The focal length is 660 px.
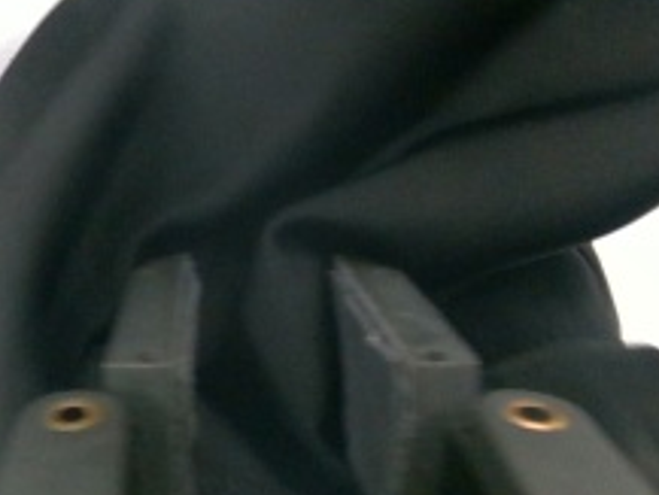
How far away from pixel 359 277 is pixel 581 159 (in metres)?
0.057

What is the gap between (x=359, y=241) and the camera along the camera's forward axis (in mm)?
131

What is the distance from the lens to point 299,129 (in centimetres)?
14.7

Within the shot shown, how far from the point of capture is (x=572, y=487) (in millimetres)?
65

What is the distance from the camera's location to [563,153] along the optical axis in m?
0.143

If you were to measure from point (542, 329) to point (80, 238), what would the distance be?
96 mm

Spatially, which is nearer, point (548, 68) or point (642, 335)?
point (642, 335)

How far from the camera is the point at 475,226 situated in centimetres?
13.2

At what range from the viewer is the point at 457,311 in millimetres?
127

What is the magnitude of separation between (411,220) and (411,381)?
59 millimetres

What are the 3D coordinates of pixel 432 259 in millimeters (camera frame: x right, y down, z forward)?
(19, 2, 131)

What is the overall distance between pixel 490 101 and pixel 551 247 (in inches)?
1.49

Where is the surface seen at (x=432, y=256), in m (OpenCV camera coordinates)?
(0.019, 0.002, 0.131)

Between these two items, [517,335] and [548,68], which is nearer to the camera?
[517,335]

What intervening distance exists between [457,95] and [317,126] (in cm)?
3.4

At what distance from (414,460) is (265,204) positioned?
7.9 cm

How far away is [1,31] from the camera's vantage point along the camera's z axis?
0.175m

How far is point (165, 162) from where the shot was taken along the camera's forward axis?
15.4 cm

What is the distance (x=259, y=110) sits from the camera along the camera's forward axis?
151mm

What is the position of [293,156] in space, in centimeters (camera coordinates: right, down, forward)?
(-0.9, -2.0, 14.8)
